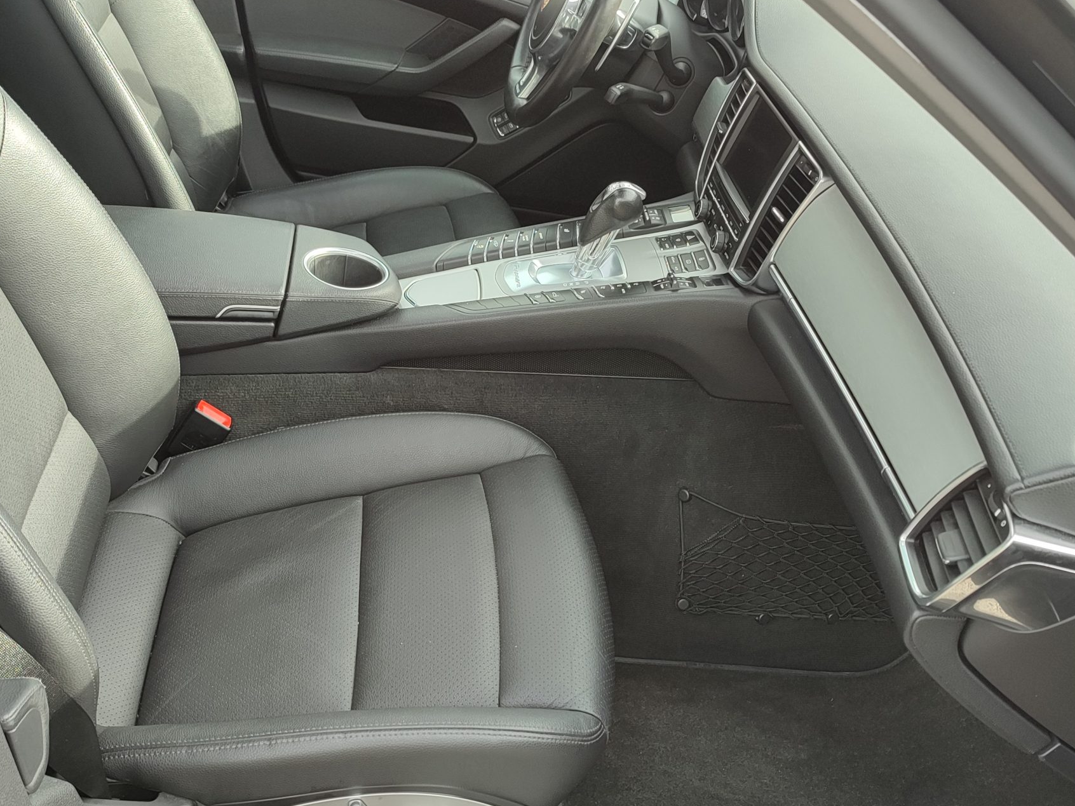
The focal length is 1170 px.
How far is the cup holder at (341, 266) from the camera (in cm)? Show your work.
Endpoints: (304, 264), (386, 273)
Actual size ≈ 9.6 cm
Apparent size = √((386 − 304)² + (273 − 264)²) = 82 px
Distance = focal length × actual size / apparent size = 1170 × 9.6 / 82 = 137.0 cm
